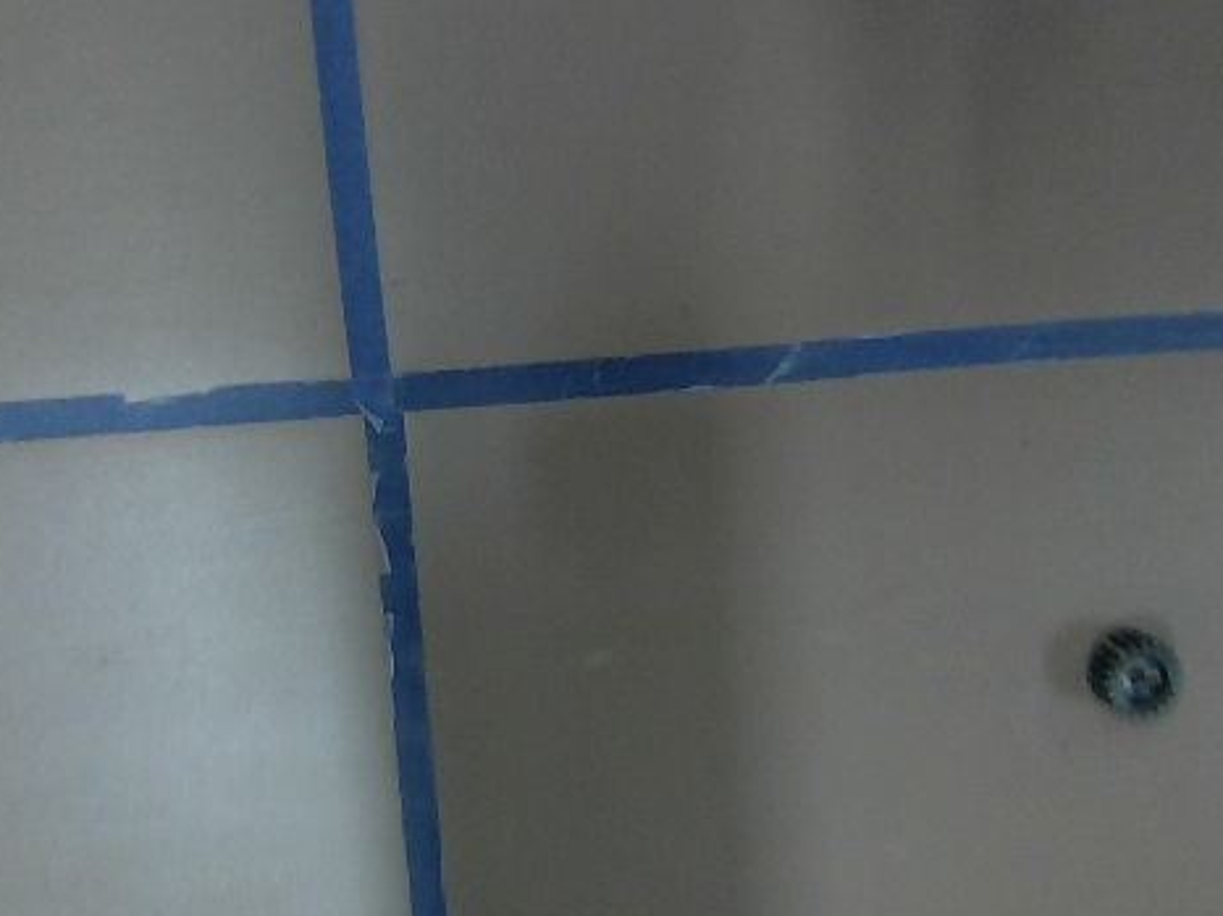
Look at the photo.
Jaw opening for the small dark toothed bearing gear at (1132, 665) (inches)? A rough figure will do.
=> 1 in.
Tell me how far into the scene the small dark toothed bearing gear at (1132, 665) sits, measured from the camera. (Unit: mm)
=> 328 mm.
